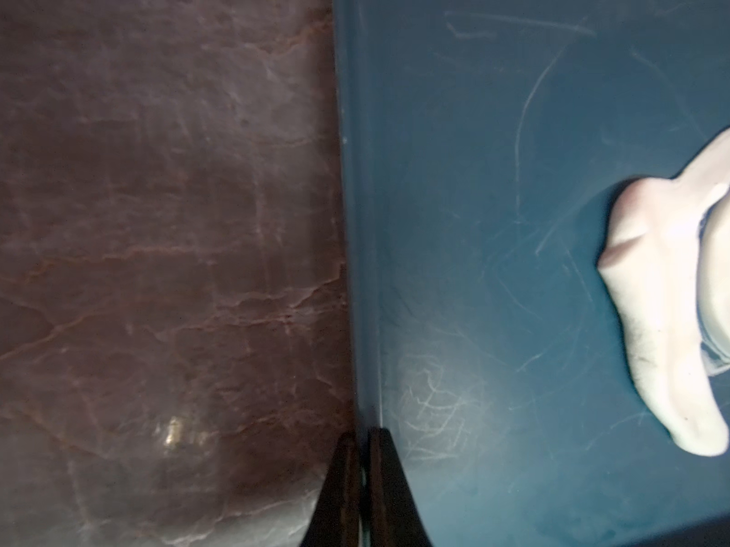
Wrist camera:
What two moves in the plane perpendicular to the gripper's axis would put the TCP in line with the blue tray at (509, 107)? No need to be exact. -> The in-plane displacement from the gripper axis to the blue tray at (509, 107) amounts to 0.04 m to the right and 0.09 m up.
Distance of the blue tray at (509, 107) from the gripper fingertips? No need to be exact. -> The blue tray is 0.11 m away.
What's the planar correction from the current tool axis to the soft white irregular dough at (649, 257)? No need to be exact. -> Approximately 0.10 m to the right and 0.05 m up.
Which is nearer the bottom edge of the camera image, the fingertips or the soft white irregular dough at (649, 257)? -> The fingertips are closer to the bottom edge than the soft white irregular dough at (649, 257).
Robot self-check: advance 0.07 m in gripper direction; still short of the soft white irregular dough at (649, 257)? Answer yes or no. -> no
